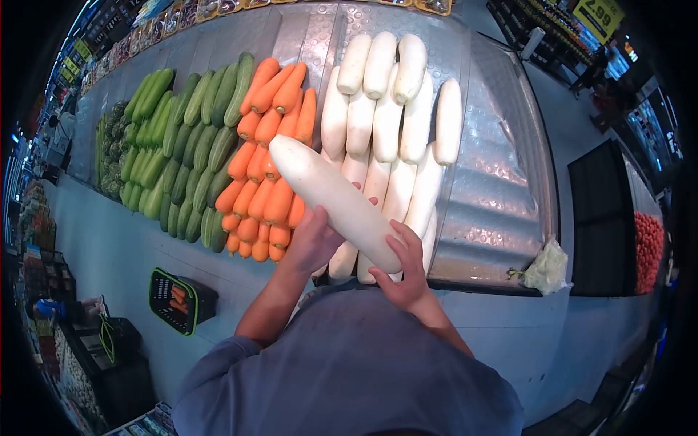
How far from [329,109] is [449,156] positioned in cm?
31.2

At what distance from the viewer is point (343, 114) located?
19.72 inches

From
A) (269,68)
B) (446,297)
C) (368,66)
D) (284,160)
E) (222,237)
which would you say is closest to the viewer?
(284,160)

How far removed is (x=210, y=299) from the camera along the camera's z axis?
146.4 centimetres

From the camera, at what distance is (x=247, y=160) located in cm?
53.7

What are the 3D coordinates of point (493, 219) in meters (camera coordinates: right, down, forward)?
(0.475, 0.008, 0.617)

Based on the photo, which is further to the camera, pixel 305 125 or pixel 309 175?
pixel 305 125

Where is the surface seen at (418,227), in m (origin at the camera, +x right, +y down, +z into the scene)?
(0.168, 0.025, 0.516)

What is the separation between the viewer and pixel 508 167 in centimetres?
56.2

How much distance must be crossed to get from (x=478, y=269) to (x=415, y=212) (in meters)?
0.357

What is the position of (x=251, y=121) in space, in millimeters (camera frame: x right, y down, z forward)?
(-247, -246, 501)

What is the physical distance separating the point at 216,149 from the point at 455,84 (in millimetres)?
682

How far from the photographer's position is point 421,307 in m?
0.343

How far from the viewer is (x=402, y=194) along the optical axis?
1.751 feet

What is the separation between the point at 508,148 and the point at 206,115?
93.3 centimetres

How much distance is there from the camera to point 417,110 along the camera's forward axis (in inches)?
18.34

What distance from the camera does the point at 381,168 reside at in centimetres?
55.1

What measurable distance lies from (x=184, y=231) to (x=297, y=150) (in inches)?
23.25

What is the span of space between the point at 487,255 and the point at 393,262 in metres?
0.510

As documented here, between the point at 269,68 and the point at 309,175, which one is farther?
the point at 269,68

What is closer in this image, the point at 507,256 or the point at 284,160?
the point at 284,160

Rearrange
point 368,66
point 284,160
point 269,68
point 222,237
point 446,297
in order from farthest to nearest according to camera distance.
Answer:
point 446,297 > point 222,237 > point 269,68 > point 368,66 > point 284,160

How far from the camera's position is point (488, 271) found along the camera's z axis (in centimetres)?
64.9
